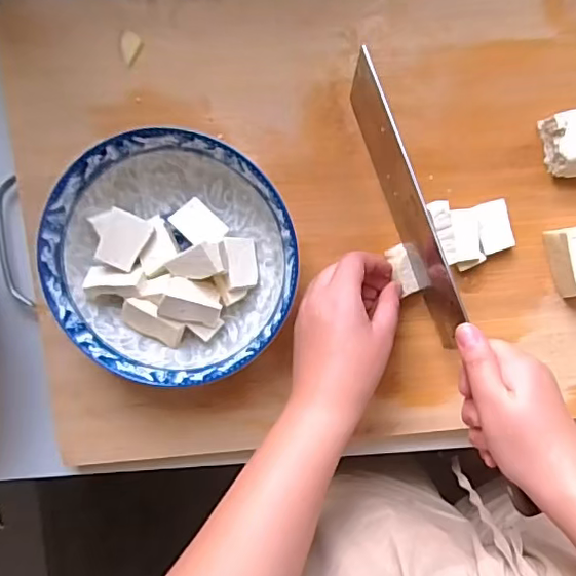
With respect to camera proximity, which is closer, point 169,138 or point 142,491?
point 169,138

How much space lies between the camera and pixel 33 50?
51.4cm

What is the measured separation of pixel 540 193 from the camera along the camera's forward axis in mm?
463

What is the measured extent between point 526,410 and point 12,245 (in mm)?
430

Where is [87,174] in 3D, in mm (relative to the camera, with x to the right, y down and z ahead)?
(-134, -75, 456)

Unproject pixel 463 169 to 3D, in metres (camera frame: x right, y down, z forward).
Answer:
(0.145, -0.095, 0.471)

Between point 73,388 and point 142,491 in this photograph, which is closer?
point 73,388

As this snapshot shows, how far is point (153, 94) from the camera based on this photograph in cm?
50.4

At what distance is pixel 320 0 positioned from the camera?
1.603 feet

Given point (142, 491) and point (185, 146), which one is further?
point (142, 491)

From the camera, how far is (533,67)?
0.46m

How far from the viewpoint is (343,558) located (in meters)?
0.39

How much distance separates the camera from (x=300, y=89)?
49.0cm

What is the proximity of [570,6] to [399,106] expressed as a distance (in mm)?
157

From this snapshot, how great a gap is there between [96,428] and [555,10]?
1.625ft

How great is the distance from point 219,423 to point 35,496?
31.61 inches

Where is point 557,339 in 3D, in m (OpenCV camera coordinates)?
(0.228, 0.042, 0.458)

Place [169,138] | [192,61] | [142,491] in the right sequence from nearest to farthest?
[169,138] < [192,61] < [142,491]

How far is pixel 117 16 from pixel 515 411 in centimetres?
41.5

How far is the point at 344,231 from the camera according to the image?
1.599 ft

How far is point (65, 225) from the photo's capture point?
46.4 cm

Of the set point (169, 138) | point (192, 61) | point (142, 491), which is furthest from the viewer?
point (142, 491)

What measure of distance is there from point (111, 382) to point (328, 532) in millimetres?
209
